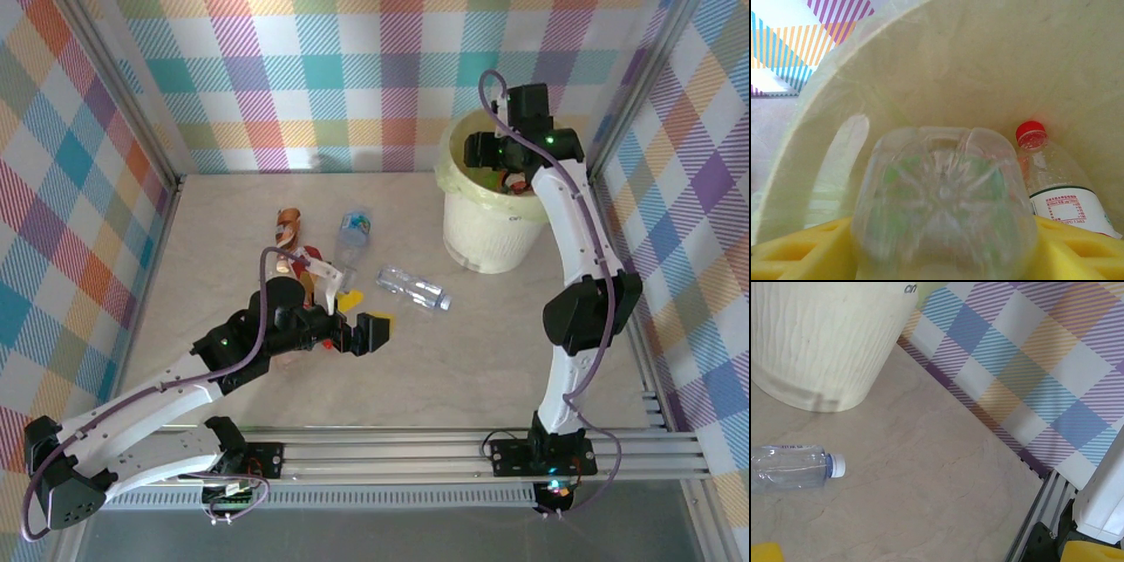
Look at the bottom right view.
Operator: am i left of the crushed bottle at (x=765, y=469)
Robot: no
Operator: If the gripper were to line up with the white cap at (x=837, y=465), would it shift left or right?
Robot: Going by the photo, left.
